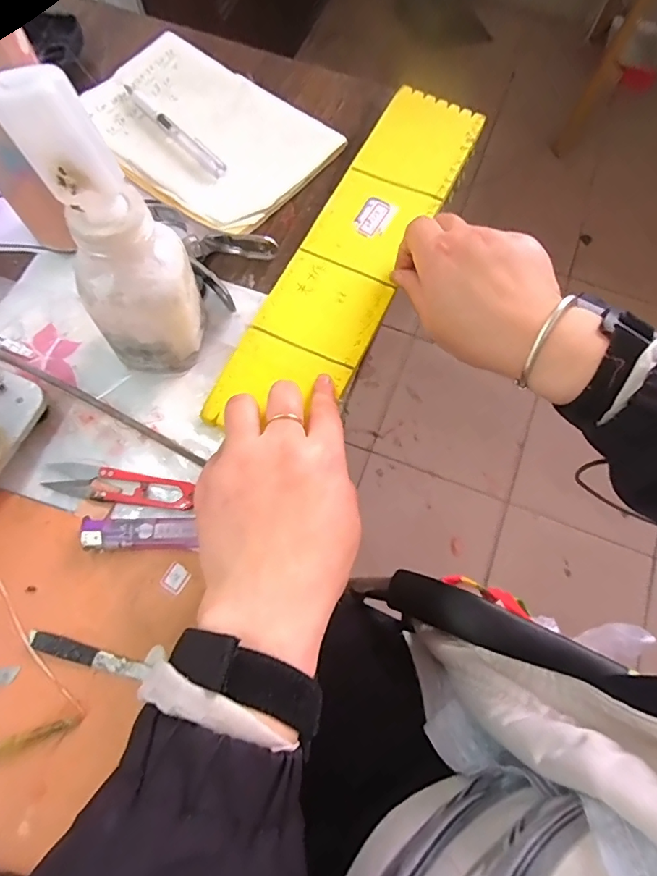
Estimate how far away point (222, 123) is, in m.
0.414
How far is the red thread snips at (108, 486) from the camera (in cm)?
31.6
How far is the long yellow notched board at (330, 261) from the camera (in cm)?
37.2
